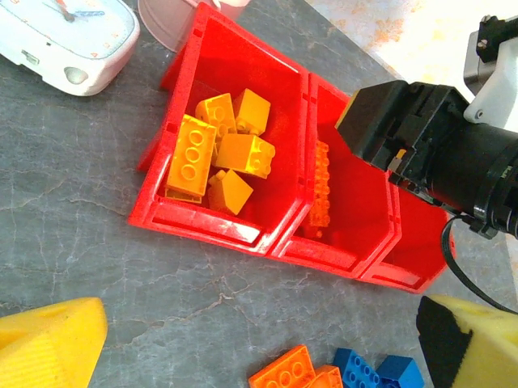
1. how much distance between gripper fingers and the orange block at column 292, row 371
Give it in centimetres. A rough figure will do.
Distance is 23 cm.
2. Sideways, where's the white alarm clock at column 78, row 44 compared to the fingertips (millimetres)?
135 mm left, roughly.
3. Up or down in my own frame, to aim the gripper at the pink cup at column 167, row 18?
It's up.
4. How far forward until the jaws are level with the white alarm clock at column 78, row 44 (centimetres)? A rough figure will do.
Roughly 19 cm ahead of the tips.
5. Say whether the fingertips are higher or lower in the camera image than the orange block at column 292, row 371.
In the camera image, the fingertips appear higher than the orange block at column 292, row 371.
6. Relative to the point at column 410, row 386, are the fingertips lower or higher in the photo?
In the photo, the fingertips appear higher than the point at column 410, row 386.
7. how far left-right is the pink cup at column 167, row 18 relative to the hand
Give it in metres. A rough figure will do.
From here, 0.09 m left.
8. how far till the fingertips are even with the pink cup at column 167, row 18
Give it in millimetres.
Approx. 265 mm.
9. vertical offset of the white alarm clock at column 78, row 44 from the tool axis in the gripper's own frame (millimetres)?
You'd move 71 mm up.
